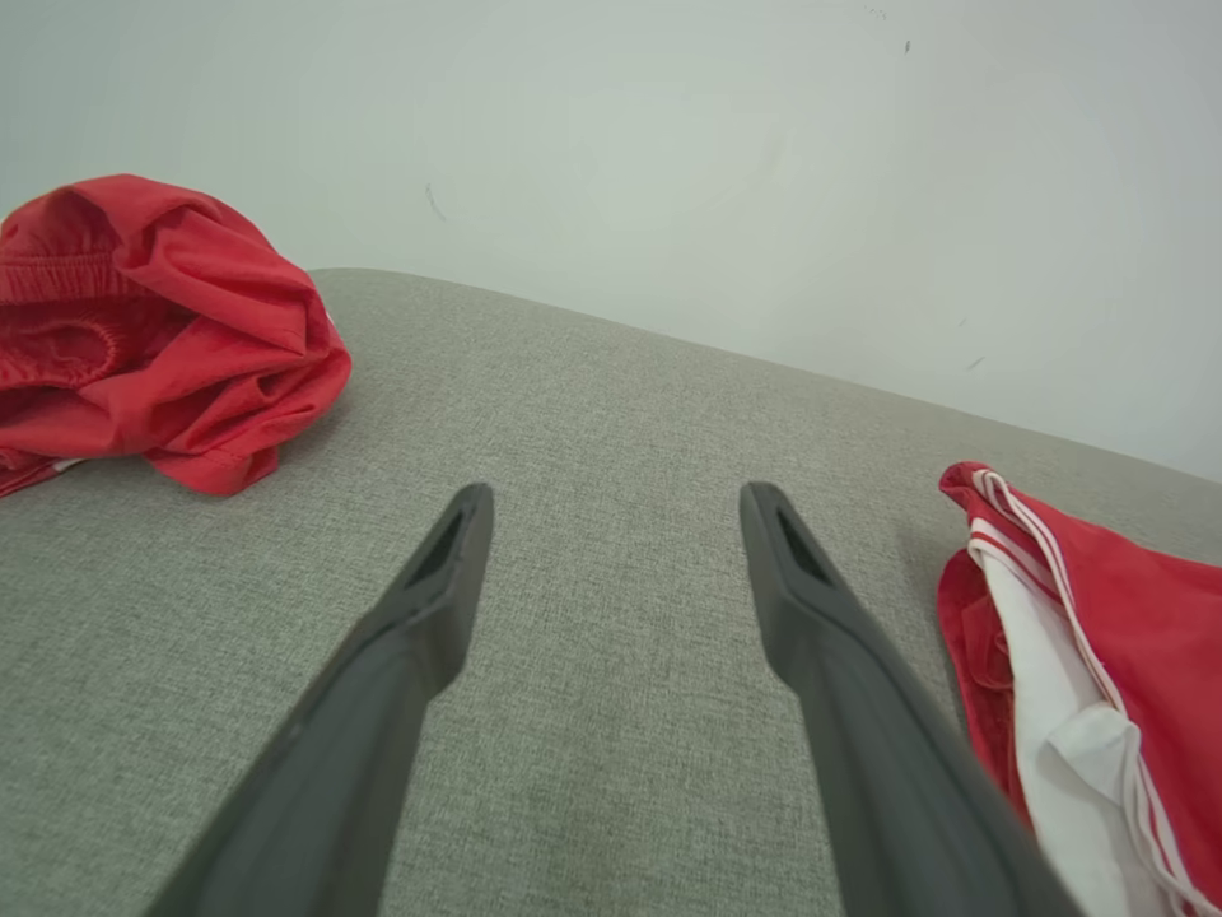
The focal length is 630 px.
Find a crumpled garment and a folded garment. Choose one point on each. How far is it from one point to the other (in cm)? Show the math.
Crumpled garment: at (112, 333), depth ≈ 23.5 cm
Folded garment: at (1218, 661), depth ≈ 19.9 cm
Difference across the image ≈ 41.2 cm
Depth difference = 23.5 - 19.9 = 3.6 cm
Straight-line distance = sqrt(difference across the image^2 + depth difference^2) = sqrt(41.2^2 + 3.6^2) = 41.4 cm
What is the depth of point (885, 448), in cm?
34.8
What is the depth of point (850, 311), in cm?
58.9
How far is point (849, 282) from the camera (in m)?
0.577
